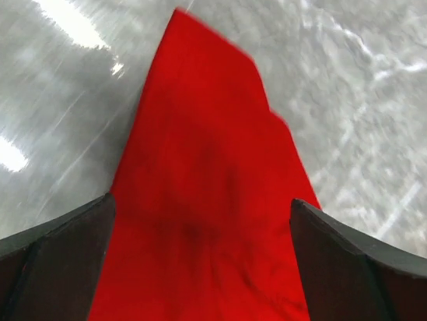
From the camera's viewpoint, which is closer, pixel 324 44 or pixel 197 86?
pixel 197 86

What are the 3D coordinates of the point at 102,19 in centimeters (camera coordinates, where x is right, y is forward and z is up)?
(-6.4, 17.7, 8.2)

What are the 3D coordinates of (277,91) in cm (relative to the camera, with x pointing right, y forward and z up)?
(4.8, 23.2, 5.2)

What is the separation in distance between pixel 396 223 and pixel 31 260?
0.358 meters

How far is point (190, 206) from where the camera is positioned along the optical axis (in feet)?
0.737

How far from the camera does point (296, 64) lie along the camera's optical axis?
232 mm

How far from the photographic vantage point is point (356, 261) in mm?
80

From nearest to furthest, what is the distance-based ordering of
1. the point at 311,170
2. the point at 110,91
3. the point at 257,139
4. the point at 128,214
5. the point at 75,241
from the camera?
the point at 75,241
the point at 110,91
the point at 128,214
the point at 257,139
the point at 311,170

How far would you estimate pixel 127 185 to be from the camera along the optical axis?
205mm

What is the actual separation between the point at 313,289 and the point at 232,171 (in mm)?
127

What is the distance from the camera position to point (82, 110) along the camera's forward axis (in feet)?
0.610

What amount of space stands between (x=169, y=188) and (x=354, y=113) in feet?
0.572

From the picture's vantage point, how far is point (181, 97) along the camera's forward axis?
0.203 metres

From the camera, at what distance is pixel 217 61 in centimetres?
20.7

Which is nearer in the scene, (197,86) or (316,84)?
(197,86)

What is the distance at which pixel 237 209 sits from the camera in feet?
0.793

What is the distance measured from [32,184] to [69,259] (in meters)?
0.106

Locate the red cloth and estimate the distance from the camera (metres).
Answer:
(207, 212), 0.232 metres
